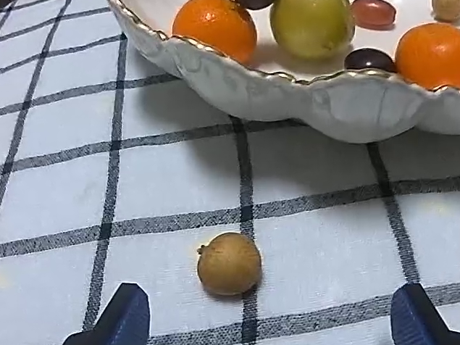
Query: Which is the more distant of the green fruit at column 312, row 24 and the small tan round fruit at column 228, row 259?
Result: green fruit
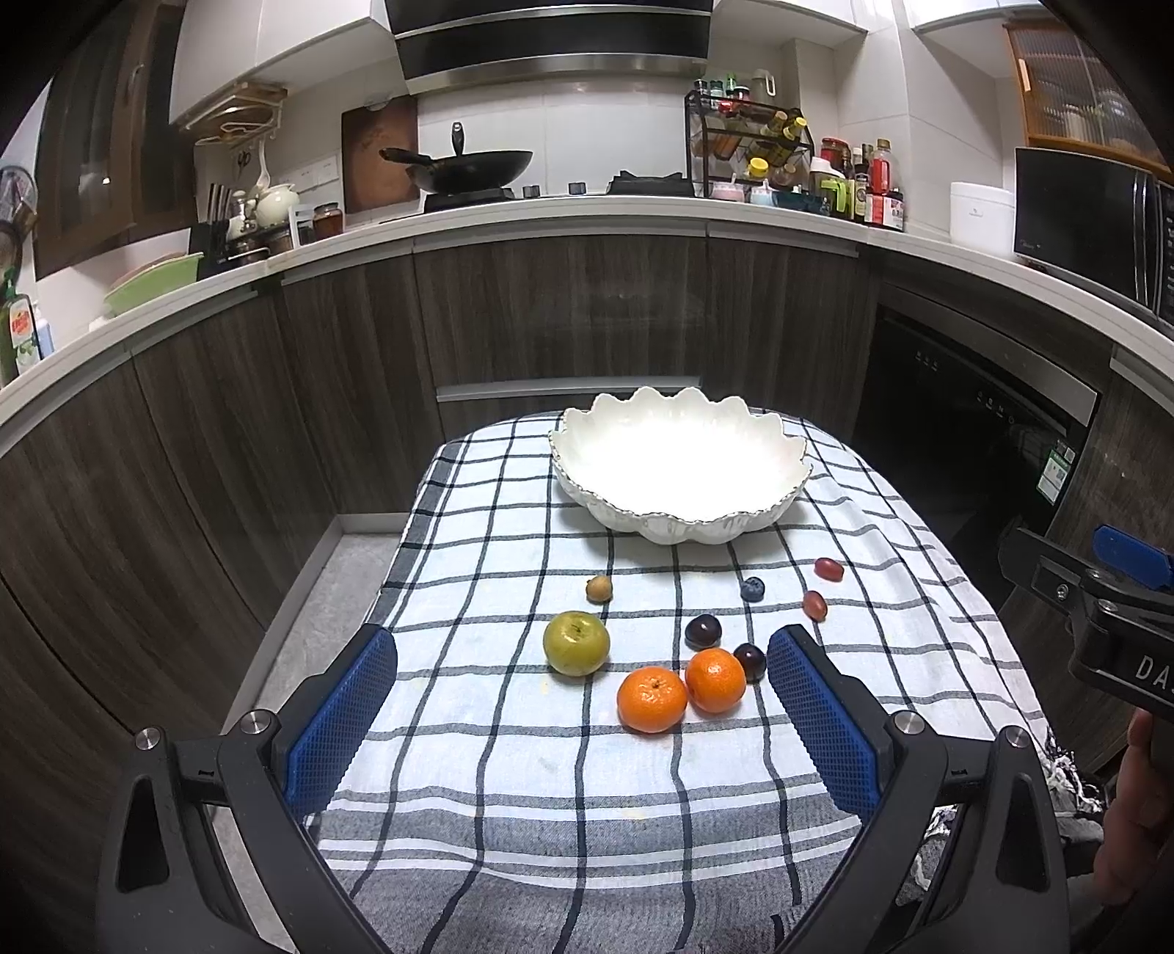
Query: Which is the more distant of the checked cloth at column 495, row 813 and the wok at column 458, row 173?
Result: wok
